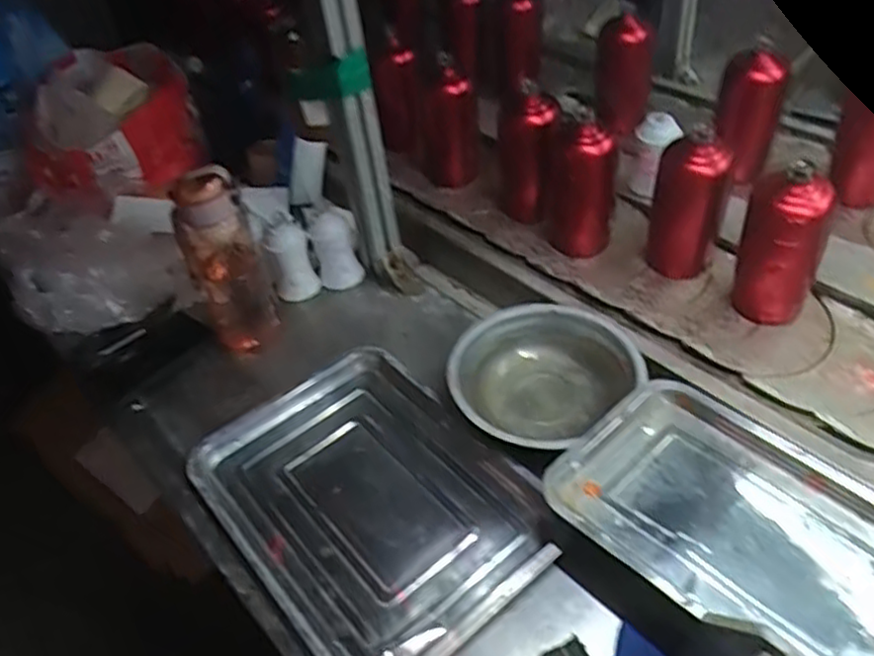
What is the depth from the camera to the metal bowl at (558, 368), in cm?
76.4
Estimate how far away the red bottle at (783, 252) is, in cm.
75.4
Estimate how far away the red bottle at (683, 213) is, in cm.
82.4
